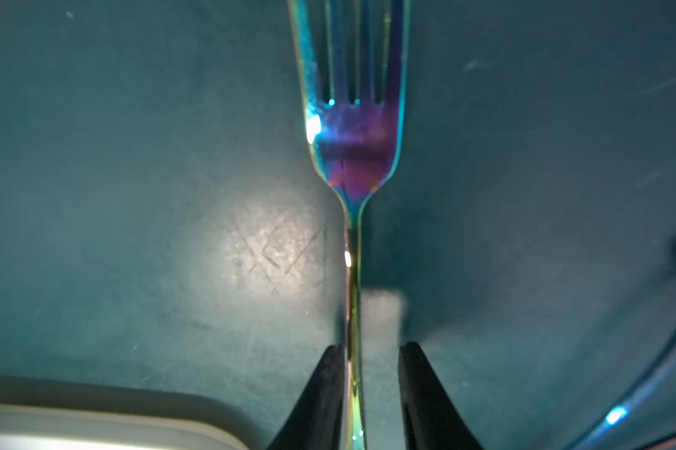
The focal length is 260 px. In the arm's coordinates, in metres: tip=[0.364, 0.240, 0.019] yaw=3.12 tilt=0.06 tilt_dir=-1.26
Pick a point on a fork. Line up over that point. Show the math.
Fork: at (352, 131)
Spot straight below the gripper: (378, 356)
Error right in the picture ≈ -0.009 m
Error up in the picture ≈ 0.079 m
Picture right, in the arm's axes = (cos(yaw), sin(yaw)) = (cos(3.12), sin(3.12)) = (-1.000, 0.022)
Picture up, in the arm's axes = (-sin(yaw), cos(yaw)) = (-0.022, -1.000)
Move = error right × picture right + error up × picture up = -0.009 × (-1.000, 0.022) + 0.079 × (-0.022, -1.000) = (0.007, -0.079) m
Goal = tip + move = (0.364, 0.240) + (0.007, -0.079) = (0.371, 0.161) m
Length of the move = √(0.007² + (-0.079)²) = 0.079 m
Already lined up (within 0.02 m)? 0.079 ≥ 0.02, so no
